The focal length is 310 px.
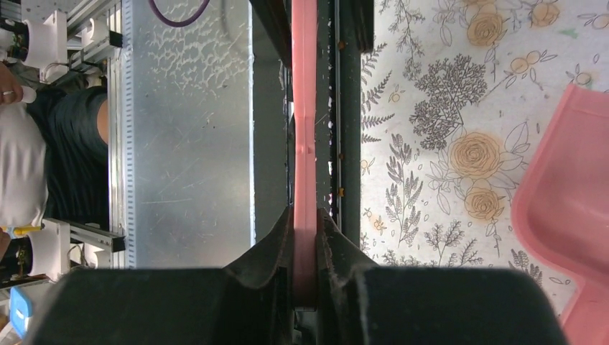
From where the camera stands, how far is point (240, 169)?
1.424 ft

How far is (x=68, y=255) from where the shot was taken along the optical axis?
78.7cm

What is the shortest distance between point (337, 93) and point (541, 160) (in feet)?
0.658

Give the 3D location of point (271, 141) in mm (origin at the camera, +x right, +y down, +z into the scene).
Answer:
(-46, -44, 398)

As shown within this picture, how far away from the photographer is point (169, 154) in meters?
0.541

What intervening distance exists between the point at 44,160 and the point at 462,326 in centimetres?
107.2

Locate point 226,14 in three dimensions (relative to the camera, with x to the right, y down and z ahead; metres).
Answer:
(-0.117, -0.233, 0.446)

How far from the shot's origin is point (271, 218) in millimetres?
400

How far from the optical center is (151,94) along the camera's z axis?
0.573m

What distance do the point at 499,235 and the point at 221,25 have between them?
0.439 m

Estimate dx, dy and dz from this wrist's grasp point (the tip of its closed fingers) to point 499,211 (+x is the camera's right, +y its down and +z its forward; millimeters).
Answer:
(159, 11, 105)

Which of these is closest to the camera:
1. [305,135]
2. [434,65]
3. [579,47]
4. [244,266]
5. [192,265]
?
[244,266]

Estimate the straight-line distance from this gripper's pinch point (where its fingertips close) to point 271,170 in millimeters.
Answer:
255

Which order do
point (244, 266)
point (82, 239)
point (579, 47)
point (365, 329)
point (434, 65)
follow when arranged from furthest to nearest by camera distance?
point (82, 239)
point (434, 65)
point (579, 47)
point (244, 266)
point (365, 329)

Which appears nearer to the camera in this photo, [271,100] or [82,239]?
[271,100]

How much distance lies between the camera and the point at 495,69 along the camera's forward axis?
0.254 m

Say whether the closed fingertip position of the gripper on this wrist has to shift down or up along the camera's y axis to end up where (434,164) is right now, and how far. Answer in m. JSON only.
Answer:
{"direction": "up", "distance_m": 0.029}

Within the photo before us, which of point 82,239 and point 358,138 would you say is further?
point 82,239

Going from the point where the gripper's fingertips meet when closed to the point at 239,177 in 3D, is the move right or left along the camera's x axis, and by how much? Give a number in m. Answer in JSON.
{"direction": "left", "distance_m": 0.094}

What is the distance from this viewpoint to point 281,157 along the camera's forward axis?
0.387m

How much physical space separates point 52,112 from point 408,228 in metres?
0.998

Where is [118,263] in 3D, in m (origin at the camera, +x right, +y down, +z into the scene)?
(-0.405, 0.187, 0.661)

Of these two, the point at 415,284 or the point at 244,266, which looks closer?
the point at 415,284

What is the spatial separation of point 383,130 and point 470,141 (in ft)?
0.265

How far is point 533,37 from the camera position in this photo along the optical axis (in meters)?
0.239

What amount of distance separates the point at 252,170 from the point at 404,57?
23.3 centimetres

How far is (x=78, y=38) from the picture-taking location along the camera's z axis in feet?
2.486
